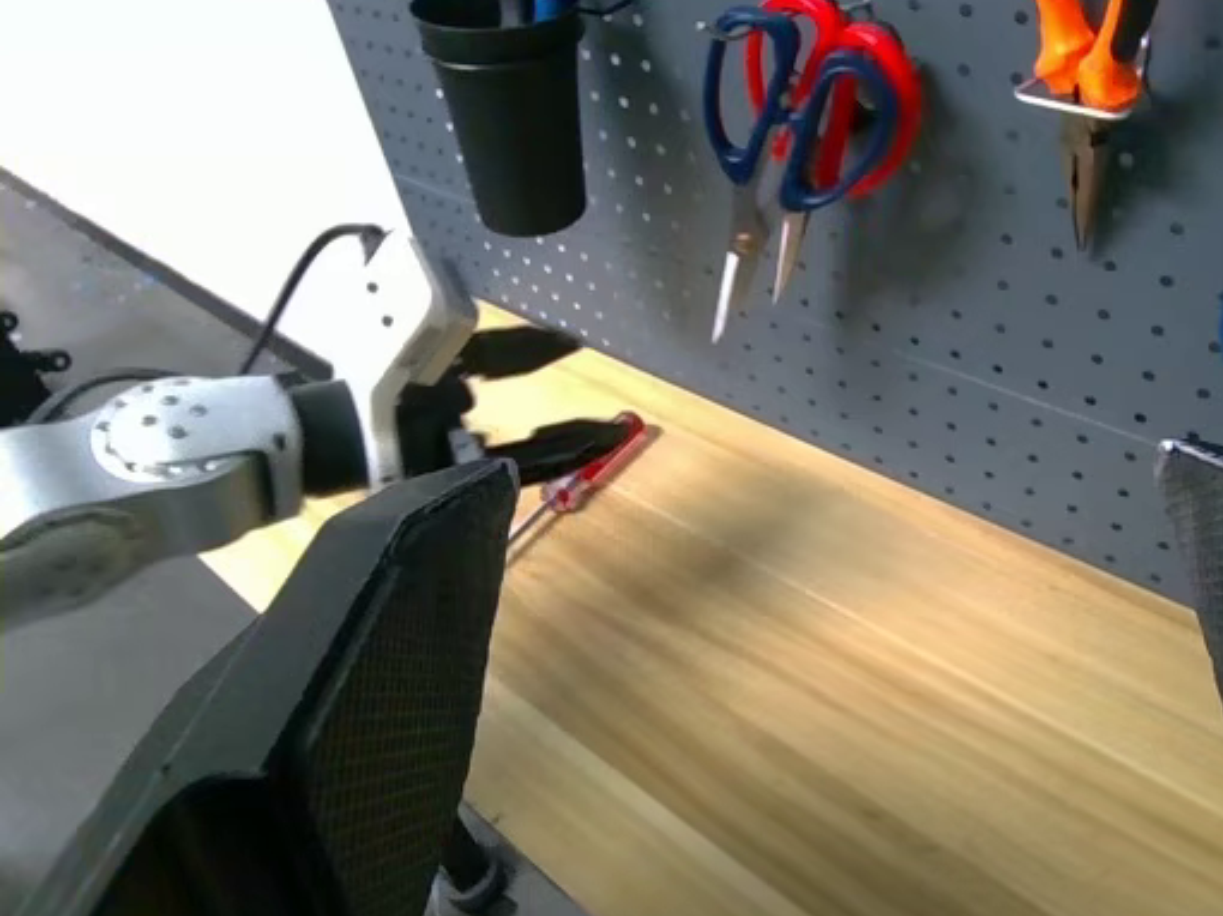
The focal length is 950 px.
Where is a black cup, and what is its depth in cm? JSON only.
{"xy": [509, 77], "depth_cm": 44.9}
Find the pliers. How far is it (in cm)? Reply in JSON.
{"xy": [1089, 65], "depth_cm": 32.1}
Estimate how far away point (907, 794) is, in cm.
43.0
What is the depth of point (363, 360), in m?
0.37
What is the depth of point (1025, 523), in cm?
54.7
